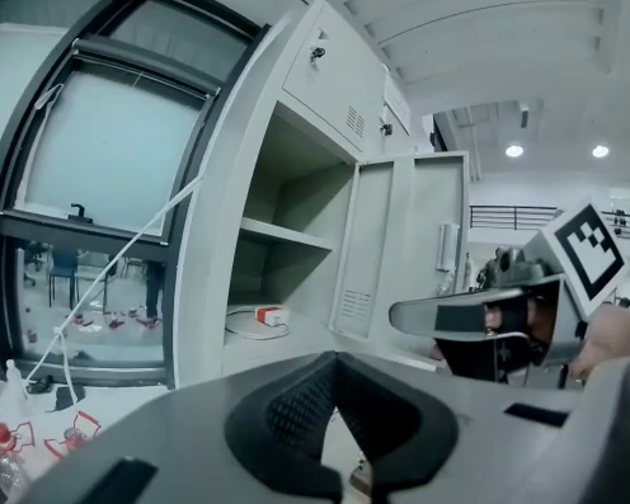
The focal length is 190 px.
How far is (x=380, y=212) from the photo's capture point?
0.405 meters

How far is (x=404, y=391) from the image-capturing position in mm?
58

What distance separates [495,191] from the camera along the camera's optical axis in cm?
455.5

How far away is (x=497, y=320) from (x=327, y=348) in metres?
0.385

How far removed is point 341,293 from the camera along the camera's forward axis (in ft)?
1.451

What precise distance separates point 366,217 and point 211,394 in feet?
1.389

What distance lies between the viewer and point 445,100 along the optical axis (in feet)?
4.067

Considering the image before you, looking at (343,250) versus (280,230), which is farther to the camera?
(343,250)

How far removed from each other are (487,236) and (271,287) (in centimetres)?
693.1

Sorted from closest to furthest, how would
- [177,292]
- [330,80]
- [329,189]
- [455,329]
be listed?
[455,329] → [330,80] → [329,189] → [177,292]

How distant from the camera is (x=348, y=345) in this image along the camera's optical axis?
17.56 inches

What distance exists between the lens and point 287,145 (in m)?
0.446

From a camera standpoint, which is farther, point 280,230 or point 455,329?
point 280,230

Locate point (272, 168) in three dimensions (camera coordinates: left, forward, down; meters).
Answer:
(0.149, 0.631, -0.288)

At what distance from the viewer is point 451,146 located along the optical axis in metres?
4.298

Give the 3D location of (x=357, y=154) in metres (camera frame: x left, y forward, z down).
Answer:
(-0.103, 0.447, -0.248)

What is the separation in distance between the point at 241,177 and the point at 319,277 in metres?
0.328

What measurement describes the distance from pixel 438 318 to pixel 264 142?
0.518m

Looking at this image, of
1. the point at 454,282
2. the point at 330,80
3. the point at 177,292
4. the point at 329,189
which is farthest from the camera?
the point at 177,292

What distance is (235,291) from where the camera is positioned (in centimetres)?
68.4

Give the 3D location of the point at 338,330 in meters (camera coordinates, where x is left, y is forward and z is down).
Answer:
(-0.053, 0.422, 0.183)

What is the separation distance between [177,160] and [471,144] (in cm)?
663.6

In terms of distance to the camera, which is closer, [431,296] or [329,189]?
[431,296]
